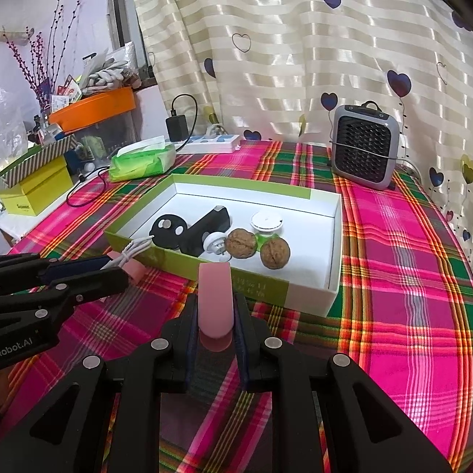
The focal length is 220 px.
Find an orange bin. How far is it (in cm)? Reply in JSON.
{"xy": [94, 107], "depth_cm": 43.7}
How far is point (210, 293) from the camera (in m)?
0.111
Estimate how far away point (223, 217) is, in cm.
24.6
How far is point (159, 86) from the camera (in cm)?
49.9
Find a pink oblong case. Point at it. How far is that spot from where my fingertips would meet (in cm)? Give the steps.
Where the fingertips would meet: pixel (215, 306), depth ≈ 12.9 cm
Pink oblong case: pixel (215, 302), depth ≈ 10.7 cm
Forward = object depth - fingertip depth = 10.7 - 12.9 = -2.2 cm
Right of the fingertips ≈ 0.0 cm
Down from the fingertips ≈ -0.8 cm
Straight-line distance = √(forward² + right² + down²) = √((-2.2)² + 0.0² + (-0.8)²) = 2.3 cm
